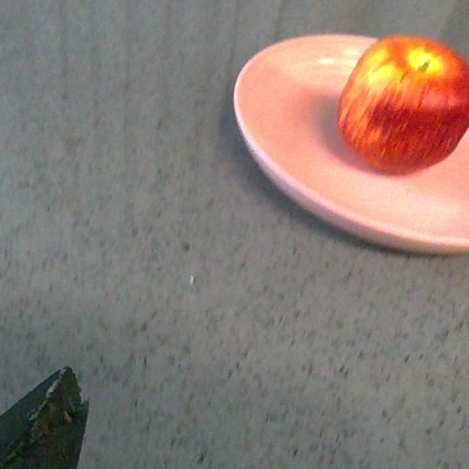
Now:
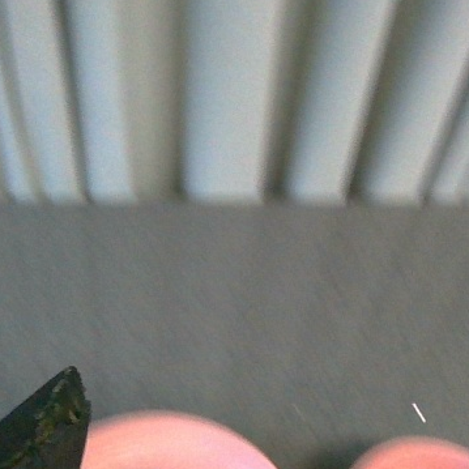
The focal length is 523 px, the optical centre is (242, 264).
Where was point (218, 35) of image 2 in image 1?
out of view
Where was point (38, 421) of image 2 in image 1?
on the gripper
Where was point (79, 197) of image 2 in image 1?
out of view
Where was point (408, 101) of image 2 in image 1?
out of view
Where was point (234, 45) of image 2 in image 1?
out of view
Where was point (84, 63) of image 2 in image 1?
out of view
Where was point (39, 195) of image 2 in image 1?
out of view
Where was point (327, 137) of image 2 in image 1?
out of view
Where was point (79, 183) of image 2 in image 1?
out of view
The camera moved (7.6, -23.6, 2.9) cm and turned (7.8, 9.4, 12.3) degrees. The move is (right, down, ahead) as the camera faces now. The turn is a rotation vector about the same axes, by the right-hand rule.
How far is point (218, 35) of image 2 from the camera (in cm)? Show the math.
Match in image 1: out of view, so can't triangulate
Estimated depth ≈ 49.9 cm
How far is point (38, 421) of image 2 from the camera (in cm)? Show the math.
Match in image 1: it moves with the camera, so can't triangulate
Estimated depth ≈ 8.0 cm
